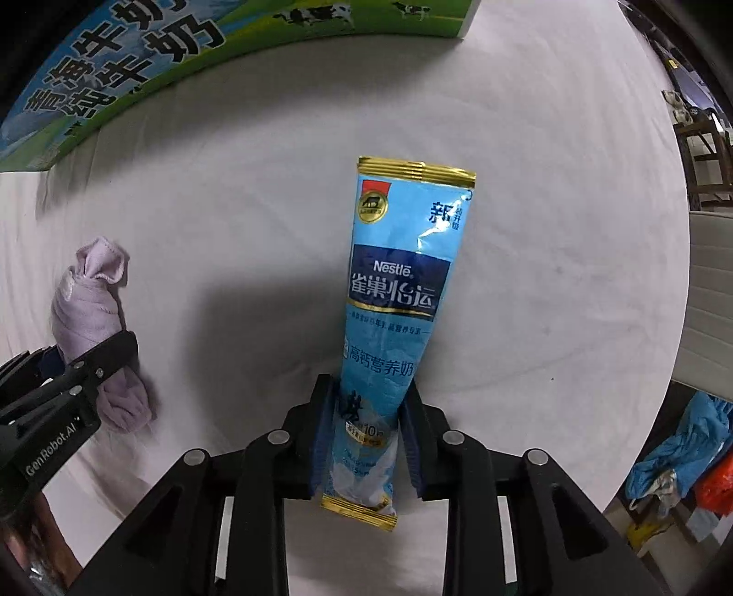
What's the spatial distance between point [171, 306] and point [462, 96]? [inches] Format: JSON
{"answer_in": 6.8}
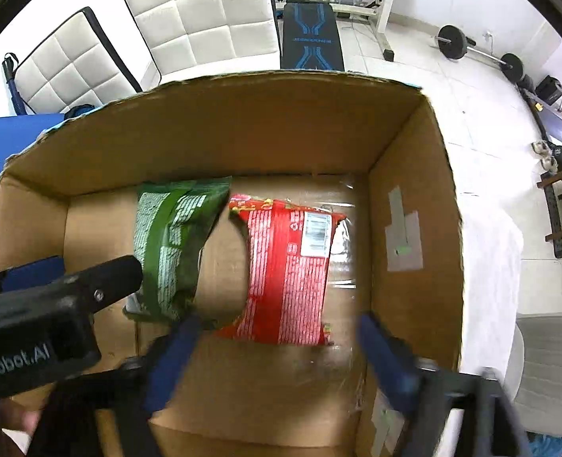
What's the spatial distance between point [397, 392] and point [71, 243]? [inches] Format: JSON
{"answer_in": 11.1}
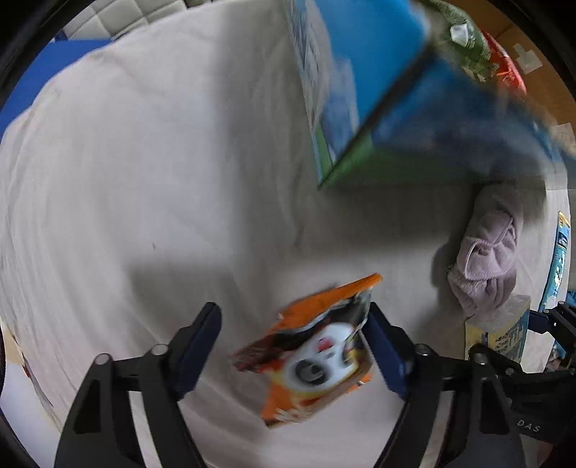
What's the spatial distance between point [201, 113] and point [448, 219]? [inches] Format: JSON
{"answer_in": 6.7}
